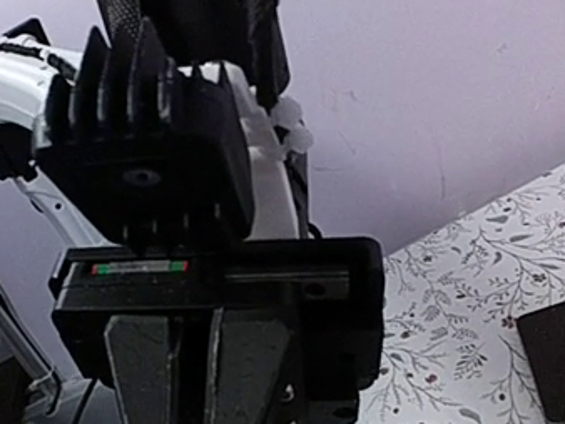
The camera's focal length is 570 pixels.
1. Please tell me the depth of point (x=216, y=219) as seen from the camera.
From where the picture was taken, point (x=216, y=219) is about 11.7 cm away.
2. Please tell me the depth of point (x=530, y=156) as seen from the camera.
In this image, the depth of point (x=530, y=156) is roughly 85.3 cm.
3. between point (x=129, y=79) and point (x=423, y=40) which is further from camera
Seen from the camera, of point (x=129, y=79) and point (x=423, y=40) the further one is point (x=423, y=40).
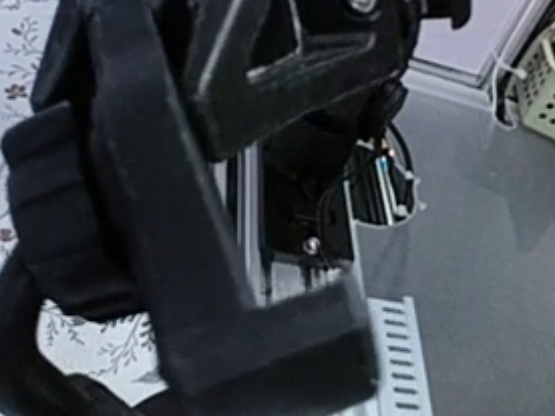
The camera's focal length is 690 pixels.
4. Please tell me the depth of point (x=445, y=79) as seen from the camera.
From where the picture was taken, point (x=445, y=79) is about 73.7 cm away.
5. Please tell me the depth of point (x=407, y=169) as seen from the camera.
In this image, the depth of point (x=407, y=169) is roughly 59.5 cm.
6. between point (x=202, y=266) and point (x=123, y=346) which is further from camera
Seen from the camera, of point (x=202, y=266) and point (x=123, y=346) the further one is point (x=123, y=346).
